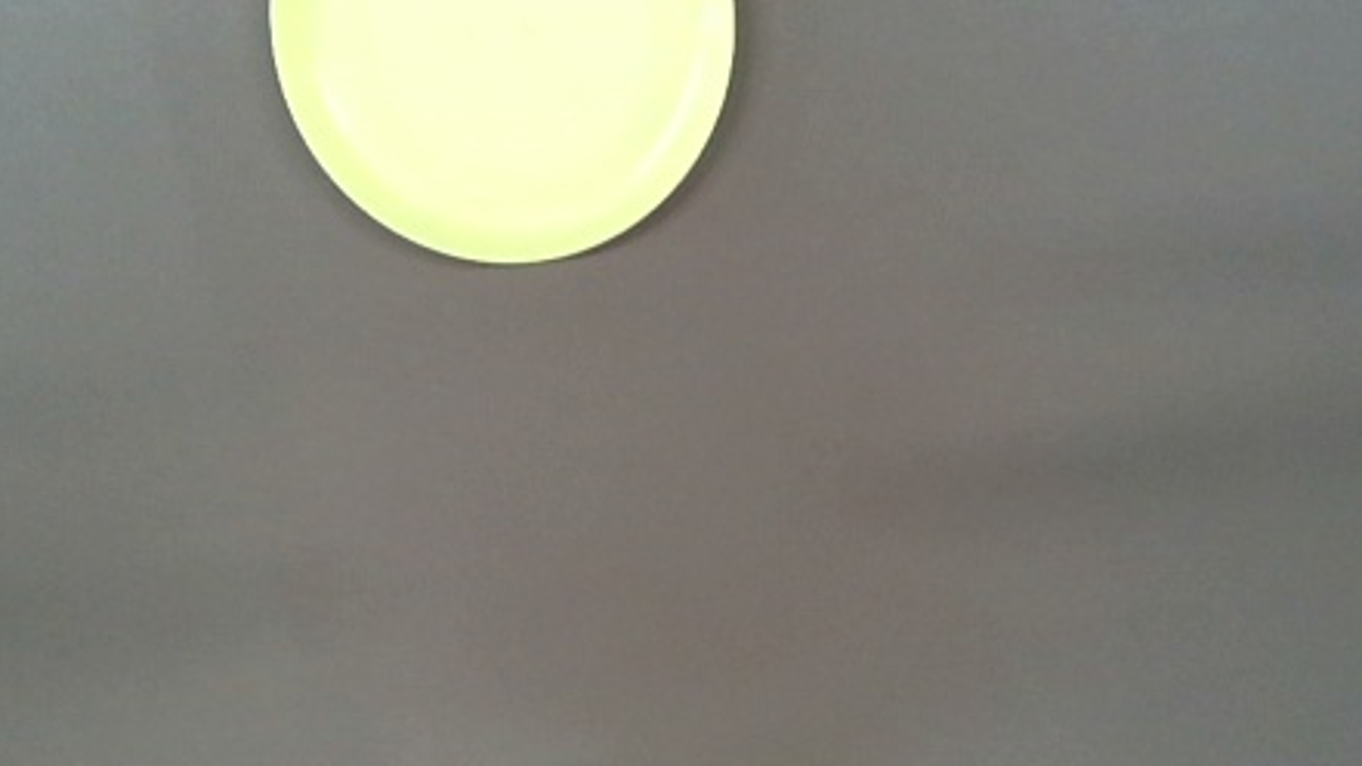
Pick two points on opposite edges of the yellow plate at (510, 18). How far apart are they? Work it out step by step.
Actual size ≈ 18.5 cm
Endpoints: (270, 18), (733, 18)
Size in pixels = 733 - 270 = 463 px
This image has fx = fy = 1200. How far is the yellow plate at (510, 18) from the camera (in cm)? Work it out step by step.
Depth = focal length · actual size / size in pixels = 1200 · 18.5 / 463 = 47.9 cm
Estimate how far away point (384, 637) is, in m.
0.574
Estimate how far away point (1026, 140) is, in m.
0.499
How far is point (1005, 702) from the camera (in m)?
0.581
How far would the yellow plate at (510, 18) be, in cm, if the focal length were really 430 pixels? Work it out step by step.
Depth = focal length · actual size / size in pixels = 430 · 18.5 / 463 = 17.2 cm
